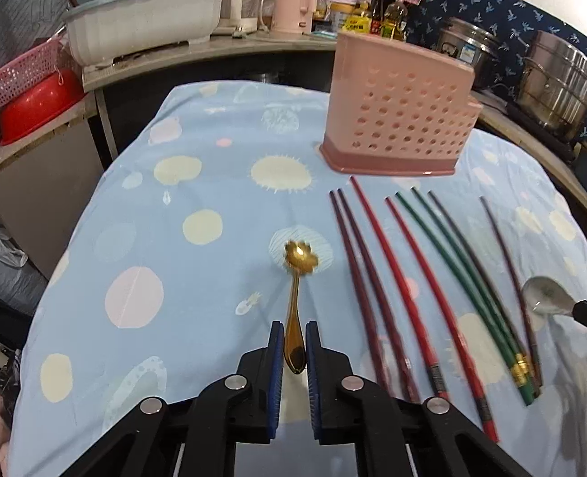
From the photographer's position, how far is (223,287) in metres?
0.183

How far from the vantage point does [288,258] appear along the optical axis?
0.649ft

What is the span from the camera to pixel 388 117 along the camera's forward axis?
9.70 inches

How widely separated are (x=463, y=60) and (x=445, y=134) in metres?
0.817

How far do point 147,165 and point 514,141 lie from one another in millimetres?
770

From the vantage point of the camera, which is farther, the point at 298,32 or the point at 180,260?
the point at 298,32

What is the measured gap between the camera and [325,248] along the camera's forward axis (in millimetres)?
216

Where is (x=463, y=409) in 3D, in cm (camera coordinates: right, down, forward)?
(11.4, 11.1, 13.2)

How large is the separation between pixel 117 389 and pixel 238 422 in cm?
11.3

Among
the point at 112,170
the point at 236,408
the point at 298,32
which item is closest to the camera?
the point at 236,408

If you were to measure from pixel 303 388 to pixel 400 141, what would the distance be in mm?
253

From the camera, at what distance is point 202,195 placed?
242 mm

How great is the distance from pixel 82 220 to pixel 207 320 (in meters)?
0.176

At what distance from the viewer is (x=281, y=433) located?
0.121 m

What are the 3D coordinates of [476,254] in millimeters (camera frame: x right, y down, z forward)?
(179, 13, 231)

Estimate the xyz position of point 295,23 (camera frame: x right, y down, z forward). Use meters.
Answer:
(0.007, -0.768, 0.772)

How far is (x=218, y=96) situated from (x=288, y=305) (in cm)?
36.2

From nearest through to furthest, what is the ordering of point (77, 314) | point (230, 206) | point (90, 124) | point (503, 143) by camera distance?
point (77, 314)
point (230, 206)
point (503, 143)
point (90, 124)

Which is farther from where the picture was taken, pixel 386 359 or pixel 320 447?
pixel 386 359

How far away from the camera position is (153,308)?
16.3 cm

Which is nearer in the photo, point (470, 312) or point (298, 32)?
point (470, 312)

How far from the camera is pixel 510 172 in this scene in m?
0.359

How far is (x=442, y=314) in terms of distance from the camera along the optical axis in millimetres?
183
